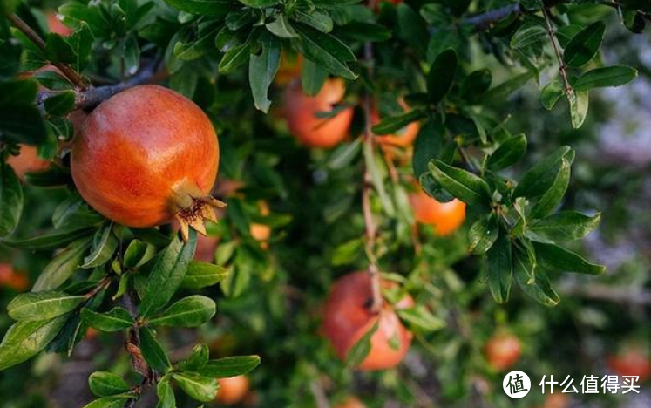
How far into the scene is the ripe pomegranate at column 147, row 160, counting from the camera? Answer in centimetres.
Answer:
The depth is 53.3 cm.
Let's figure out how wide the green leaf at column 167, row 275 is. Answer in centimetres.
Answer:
Approximately 1.8 cm.
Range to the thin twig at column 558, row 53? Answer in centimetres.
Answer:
56.4 cm, roughly.
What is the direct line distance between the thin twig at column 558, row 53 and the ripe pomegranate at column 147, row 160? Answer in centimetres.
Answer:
About 23.3 cm apart.
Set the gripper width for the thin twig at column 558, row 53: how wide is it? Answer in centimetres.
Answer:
About 0.2 cm.
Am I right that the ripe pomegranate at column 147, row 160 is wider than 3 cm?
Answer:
yes
